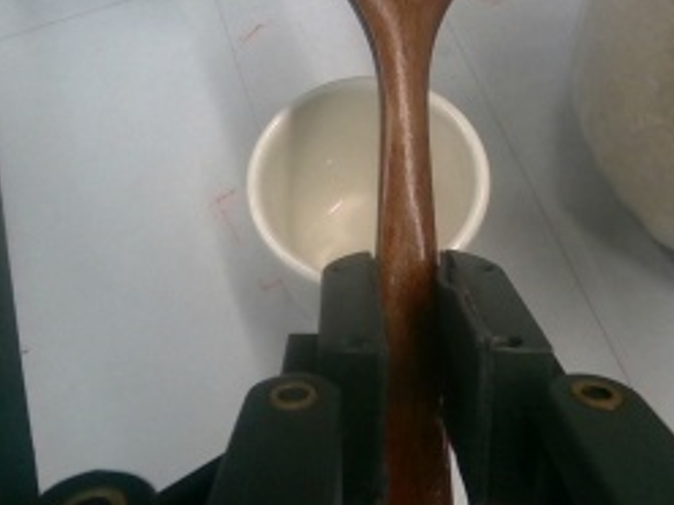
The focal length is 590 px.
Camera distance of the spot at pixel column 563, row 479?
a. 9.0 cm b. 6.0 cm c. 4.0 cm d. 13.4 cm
b
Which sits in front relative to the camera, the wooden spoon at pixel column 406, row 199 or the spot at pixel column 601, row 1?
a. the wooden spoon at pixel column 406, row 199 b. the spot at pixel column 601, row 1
a
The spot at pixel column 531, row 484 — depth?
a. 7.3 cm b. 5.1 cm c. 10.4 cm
a
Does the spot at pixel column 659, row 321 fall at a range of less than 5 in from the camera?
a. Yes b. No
b
